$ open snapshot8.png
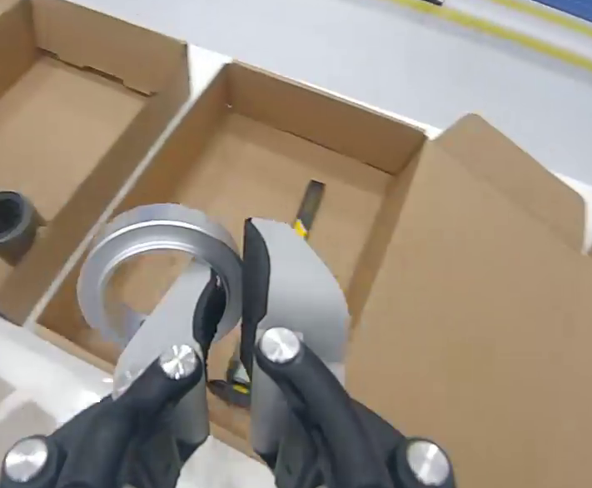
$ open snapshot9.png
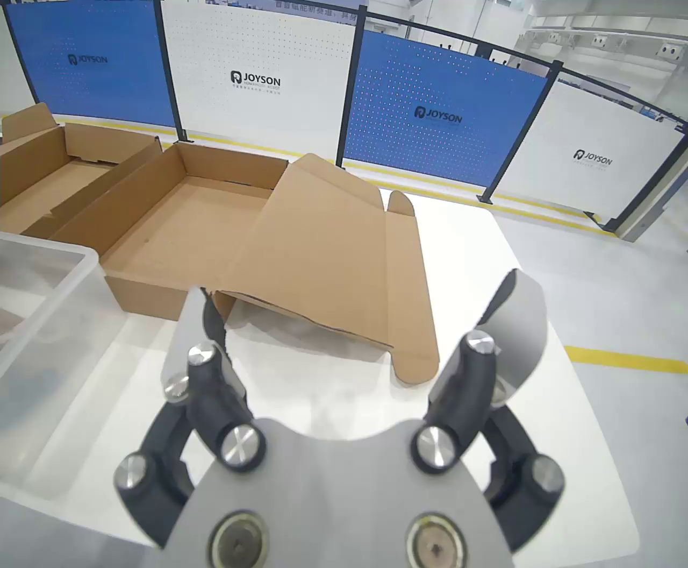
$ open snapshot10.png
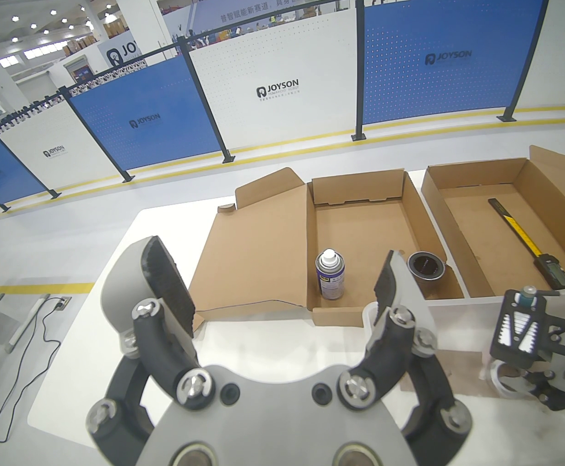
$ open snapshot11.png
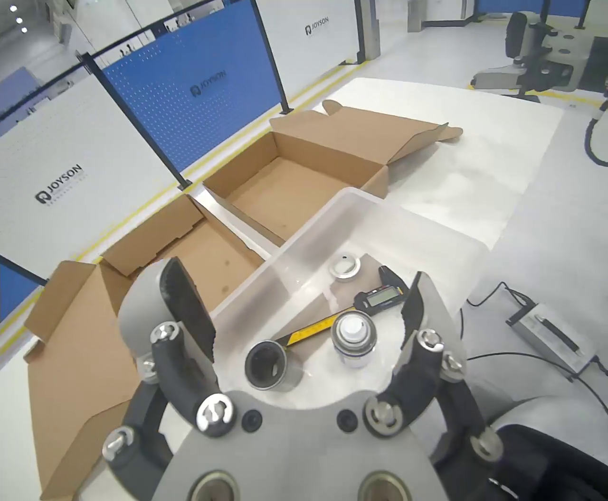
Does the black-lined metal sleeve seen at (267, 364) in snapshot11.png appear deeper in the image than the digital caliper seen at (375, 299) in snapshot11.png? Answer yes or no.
no

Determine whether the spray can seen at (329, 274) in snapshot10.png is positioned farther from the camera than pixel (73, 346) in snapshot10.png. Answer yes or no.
no

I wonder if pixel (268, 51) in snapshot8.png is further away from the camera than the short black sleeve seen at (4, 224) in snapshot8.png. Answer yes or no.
yes

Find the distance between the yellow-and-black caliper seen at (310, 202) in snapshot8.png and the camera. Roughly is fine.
About 41 centimetres from the camera.

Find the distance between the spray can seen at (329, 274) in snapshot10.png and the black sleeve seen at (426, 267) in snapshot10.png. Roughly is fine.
Roughly 15 centimetres.

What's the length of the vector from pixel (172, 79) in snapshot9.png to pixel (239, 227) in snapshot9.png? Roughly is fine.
Close to 253 centimetres.

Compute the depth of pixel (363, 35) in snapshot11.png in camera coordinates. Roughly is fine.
Roughly 261 centimetres.

